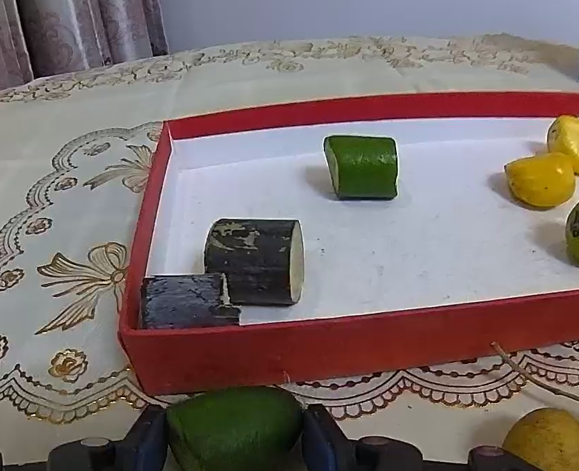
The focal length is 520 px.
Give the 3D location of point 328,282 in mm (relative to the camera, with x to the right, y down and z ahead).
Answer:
(17, 20, 225)

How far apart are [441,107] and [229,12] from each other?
1035 mm

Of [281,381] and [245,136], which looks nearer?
[281,381]

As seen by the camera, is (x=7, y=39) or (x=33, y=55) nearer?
(x=7, y=39)

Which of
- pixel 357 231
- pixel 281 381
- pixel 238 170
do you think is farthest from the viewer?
pixel 238 170

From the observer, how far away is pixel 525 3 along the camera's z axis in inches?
41.60

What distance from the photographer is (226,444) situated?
0.12m

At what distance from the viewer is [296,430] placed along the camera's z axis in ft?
0.45

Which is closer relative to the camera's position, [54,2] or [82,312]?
[82,312]

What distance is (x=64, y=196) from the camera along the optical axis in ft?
1.03

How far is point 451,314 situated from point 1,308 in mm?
205

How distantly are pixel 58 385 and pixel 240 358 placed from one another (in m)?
0.08

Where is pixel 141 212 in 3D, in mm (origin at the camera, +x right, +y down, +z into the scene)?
(-66, -11, 226)

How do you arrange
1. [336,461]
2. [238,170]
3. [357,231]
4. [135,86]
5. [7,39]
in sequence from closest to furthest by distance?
[336,461], [357,231], [238,170], [135,86], [7,39]

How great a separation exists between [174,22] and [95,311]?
3.959 feet

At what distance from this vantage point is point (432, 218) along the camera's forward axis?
10.37 inches

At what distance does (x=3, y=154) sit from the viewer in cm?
39.0

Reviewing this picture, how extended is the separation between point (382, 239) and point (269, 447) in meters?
0.14

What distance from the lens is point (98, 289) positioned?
0.769 ft

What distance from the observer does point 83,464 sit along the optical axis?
0.08 metres

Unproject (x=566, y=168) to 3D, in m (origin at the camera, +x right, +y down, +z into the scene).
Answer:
(0.155, -0.040, 0.260)

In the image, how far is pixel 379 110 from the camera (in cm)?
32.5

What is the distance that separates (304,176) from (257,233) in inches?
4.34
